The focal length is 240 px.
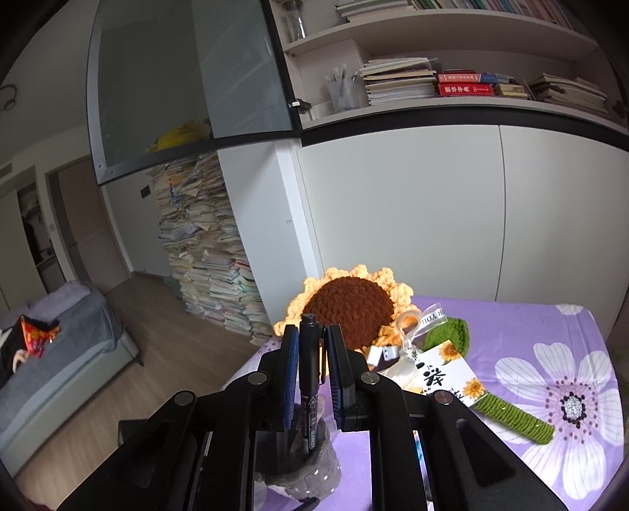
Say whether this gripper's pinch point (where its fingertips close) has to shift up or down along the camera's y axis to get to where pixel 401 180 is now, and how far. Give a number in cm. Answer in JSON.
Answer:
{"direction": "up", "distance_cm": 24.4}

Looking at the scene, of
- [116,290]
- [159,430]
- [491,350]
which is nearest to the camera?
[159,430]

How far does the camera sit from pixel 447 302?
1.227 ft

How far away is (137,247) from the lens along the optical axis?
2540mm

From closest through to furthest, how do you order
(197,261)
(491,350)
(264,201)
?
(491,350) → (264,201) → (197,261)

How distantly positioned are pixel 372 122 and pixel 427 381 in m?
0.549

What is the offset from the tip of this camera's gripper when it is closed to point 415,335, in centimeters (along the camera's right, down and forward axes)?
(12.7, 4.7, 14.5)

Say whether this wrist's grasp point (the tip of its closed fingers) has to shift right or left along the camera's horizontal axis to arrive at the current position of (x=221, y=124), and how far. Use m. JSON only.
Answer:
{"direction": "left", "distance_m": 0.192}

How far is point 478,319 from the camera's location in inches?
12.35

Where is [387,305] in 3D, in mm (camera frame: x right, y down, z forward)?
(103, 50, 321)

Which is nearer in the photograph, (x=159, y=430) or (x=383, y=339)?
(x=159, y=430)

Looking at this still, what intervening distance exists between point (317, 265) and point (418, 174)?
0.410 metres

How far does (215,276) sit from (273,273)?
20.79 inches

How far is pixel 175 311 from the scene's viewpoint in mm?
1658

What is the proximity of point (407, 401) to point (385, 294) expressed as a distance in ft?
0.908

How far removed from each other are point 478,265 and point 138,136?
30.91 inches

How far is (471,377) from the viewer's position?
0.204m

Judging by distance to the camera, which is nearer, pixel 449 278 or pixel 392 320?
pixel 392 320

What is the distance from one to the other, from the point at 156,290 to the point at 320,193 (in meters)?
2.270

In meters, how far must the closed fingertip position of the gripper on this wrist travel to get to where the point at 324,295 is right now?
0.211

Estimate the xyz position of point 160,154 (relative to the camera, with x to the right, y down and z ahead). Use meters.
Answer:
(-0.251, -0.190, 0.311)

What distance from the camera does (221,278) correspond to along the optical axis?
1.141 metres

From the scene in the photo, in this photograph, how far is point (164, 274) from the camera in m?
2.329

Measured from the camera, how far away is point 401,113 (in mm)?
452

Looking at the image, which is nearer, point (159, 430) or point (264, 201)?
point (159, 430)

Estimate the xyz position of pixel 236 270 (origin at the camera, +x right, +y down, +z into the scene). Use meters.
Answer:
(-0.344, 0.009, 1.060)

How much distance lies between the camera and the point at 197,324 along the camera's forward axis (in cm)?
144.5
